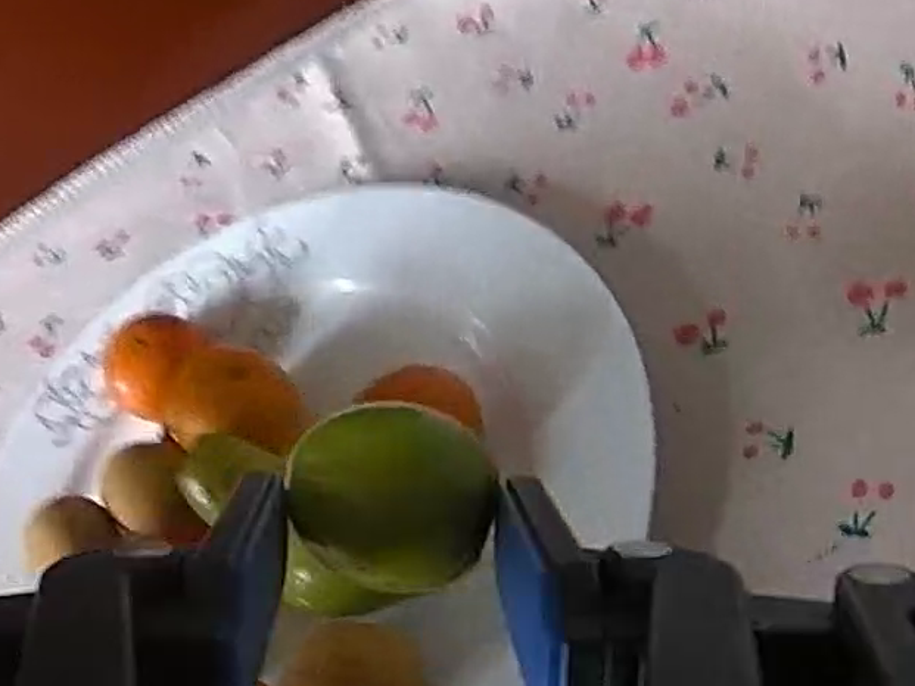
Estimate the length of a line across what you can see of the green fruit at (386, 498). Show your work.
Physical span ≈ 2.4 cm
Edges: (358, 581), (418, 408)
Span in the image = √((418 − 358)² + (581 − 408)²) = 183 px
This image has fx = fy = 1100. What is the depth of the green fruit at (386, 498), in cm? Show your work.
Depth = focal length × physical span ÷ span in the image = 1100 × 2.4 ÷ 183 = 14.4 cm
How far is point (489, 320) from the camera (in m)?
0.279
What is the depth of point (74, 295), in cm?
38.1
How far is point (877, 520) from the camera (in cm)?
20.5
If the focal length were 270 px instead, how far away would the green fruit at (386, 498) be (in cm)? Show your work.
Depth = focal length × physical span ÷ span in the image = 270 × 2.4 ÷ 183 = 3.5 cm
